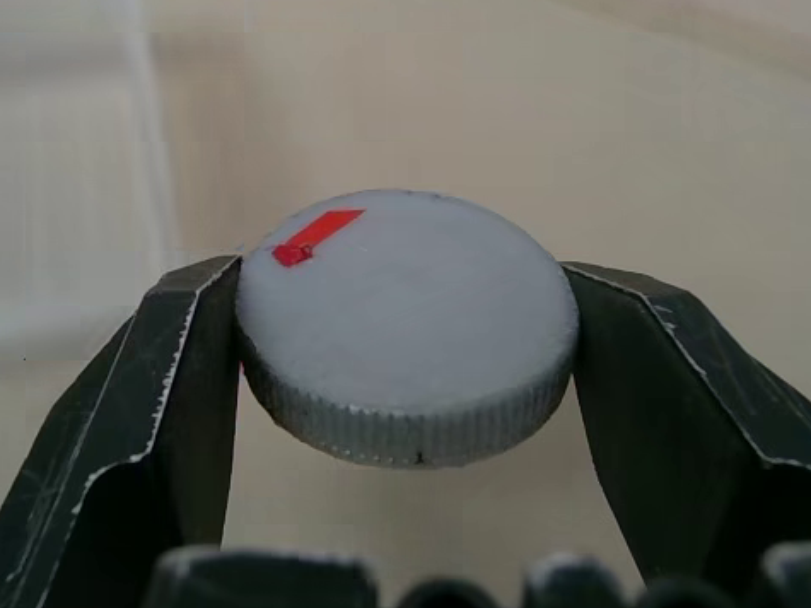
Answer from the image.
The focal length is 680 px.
Prompt: Jaw opening for the lid at pixel (405,321)?
Response: I'd estimate 4.3 cm.

Prompt: If I'm looking through this camera, how far away is the lid at pixel (405,321)?
Response: The depth is 8.7 cm.

